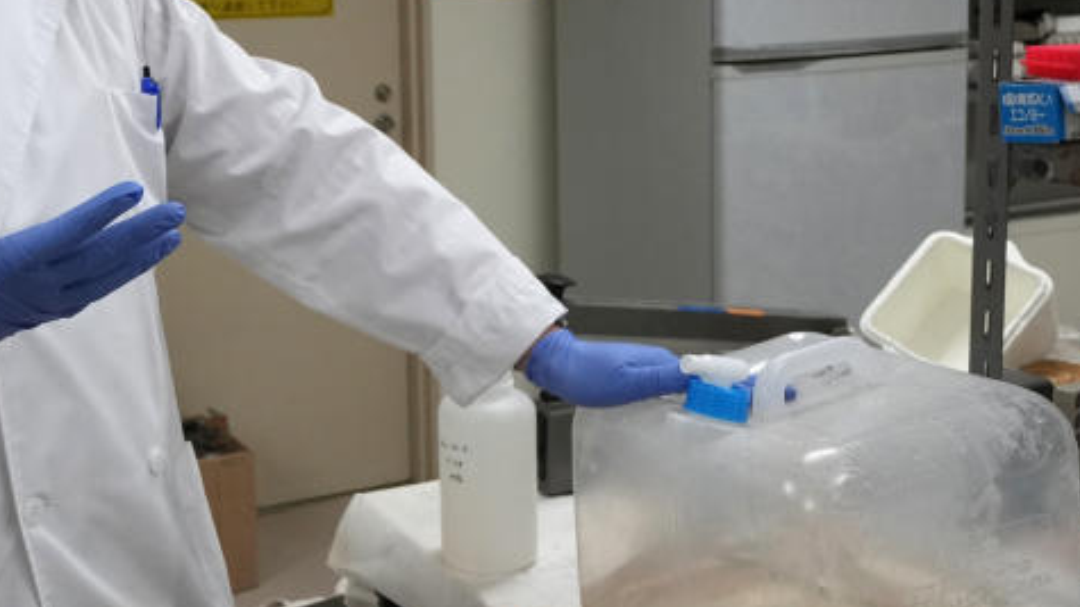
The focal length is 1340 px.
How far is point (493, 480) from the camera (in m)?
1.304
